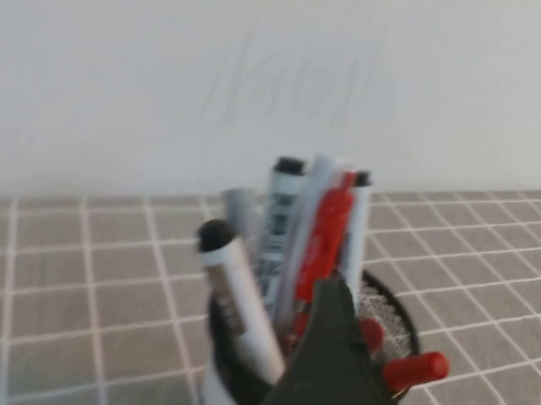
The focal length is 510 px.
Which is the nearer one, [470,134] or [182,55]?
[182,55]

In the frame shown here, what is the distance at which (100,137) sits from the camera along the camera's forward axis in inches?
17.66

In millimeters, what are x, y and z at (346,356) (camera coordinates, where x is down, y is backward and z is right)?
(21, -72, 10)

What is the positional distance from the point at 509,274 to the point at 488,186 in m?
0.171

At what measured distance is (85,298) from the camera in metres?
0.407

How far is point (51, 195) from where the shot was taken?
1.563 feet

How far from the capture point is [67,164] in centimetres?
45.6

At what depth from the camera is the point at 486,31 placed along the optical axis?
0.513 meters

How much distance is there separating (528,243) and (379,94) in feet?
0.806

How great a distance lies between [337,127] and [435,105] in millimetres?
113

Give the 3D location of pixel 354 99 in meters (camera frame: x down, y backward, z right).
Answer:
(-0.107, -0.509, 0.082)

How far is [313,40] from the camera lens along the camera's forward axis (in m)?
0.454

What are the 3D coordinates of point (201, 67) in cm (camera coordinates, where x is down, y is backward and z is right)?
(-11.9, -43.7, -6.0)

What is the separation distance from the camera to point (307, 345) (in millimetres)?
76

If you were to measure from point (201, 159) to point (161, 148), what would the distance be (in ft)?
0.132

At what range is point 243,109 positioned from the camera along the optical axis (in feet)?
1.559

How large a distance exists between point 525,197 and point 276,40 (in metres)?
0.419

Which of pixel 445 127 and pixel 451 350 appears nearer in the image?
pixel 451 350

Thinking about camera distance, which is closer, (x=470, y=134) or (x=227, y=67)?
(x=227, y=67)

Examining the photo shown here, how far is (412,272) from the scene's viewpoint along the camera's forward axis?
0.497 m

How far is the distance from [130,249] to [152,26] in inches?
7.47
